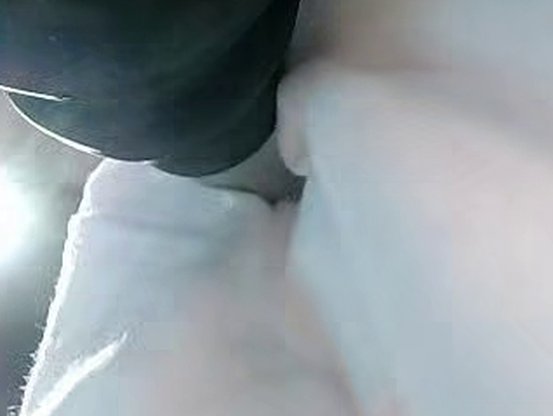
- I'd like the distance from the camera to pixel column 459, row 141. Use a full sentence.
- The depth of pixel column 459, row 141 is 7.5 cm.
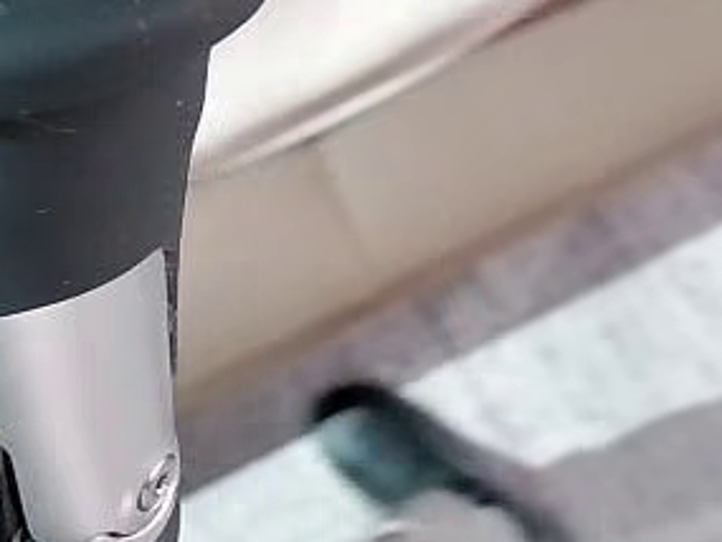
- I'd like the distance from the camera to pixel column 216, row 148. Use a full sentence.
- The depth of pixel column 216, row 148 is 33.7 cm.
